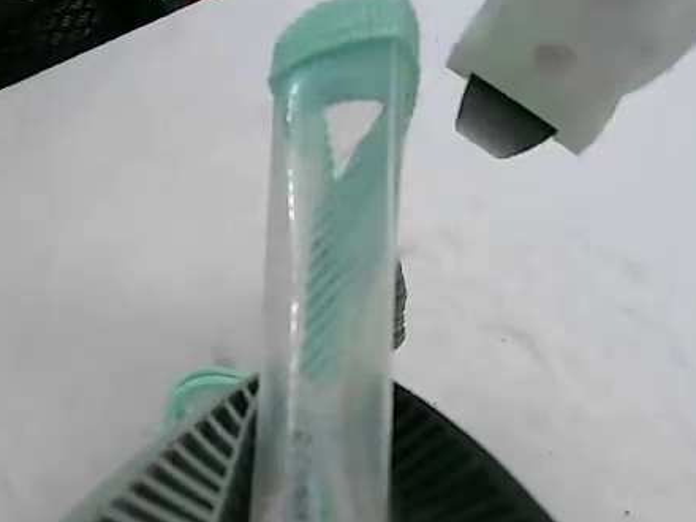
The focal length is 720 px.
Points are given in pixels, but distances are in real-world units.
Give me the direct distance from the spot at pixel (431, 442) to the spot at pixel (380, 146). 4.7 cm
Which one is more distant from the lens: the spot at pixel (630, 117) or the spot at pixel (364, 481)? The spot at pixel (630, 117)
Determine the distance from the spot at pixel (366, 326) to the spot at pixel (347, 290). 0.7 cm
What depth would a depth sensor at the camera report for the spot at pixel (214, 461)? 10.3 cm
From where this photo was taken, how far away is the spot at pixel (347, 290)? 11.6 cm
